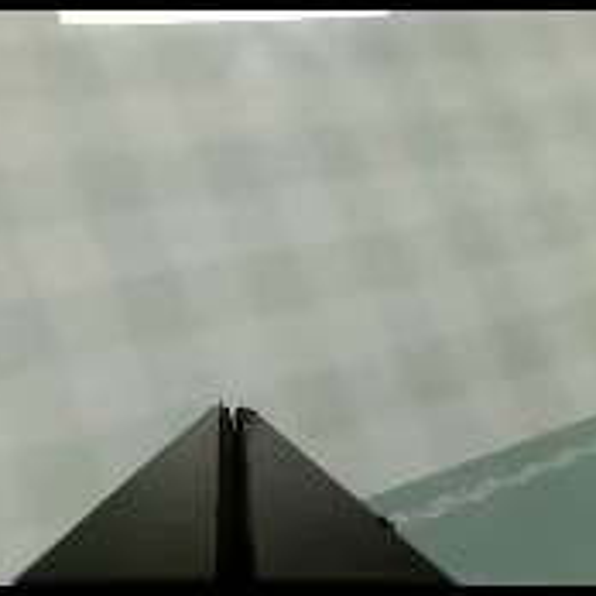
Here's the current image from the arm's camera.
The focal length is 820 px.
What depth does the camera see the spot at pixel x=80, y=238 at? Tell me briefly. Looks like 440 mm.
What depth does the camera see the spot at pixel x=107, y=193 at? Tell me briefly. Looks like 455 mm.
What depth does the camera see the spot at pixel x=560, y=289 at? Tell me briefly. Looks like 569 mm.
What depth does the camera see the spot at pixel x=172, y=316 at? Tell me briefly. Looks like 448 mm.
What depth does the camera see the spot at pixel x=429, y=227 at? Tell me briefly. Looks like 542 mm.
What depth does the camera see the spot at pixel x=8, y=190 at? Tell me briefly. Looks like 431 mm.
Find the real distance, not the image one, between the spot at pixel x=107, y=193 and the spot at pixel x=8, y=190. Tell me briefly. About 54 mm, straight-line.
